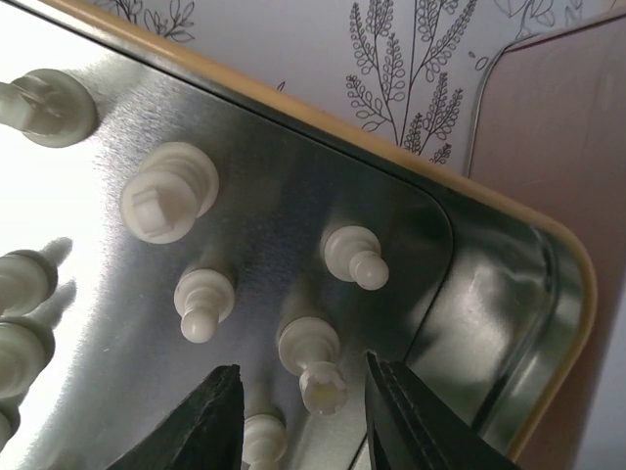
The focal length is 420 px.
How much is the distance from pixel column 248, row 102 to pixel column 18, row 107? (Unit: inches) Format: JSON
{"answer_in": 2.0}
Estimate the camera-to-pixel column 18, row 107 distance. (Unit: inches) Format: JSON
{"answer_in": 2.9}
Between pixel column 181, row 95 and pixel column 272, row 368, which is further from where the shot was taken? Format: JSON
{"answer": "pixel column 272, row 368"}
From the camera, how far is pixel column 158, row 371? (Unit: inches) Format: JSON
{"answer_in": 4.7}
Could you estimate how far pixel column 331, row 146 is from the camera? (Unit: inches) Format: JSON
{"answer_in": 4.5}
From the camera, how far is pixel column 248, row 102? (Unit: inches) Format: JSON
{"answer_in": 4.2}
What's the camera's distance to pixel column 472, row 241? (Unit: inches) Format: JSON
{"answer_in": 4.7}
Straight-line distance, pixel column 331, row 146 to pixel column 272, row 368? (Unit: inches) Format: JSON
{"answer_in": 2.6}
